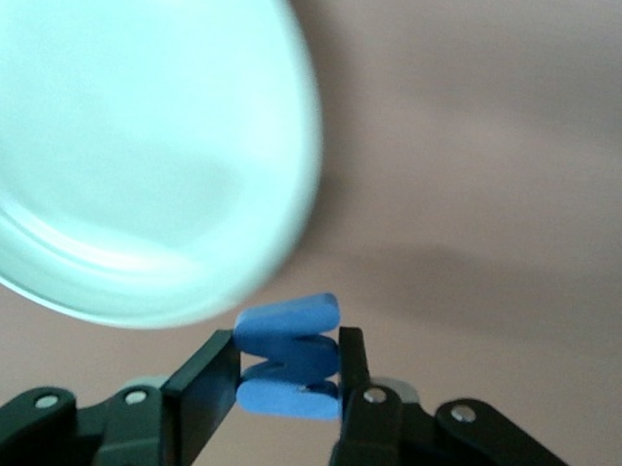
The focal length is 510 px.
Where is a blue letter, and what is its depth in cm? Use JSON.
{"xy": [288, 356], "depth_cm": 14.4}
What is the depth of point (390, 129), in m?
0.195
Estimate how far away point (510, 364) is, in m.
0.229
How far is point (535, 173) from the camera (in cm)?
19.1
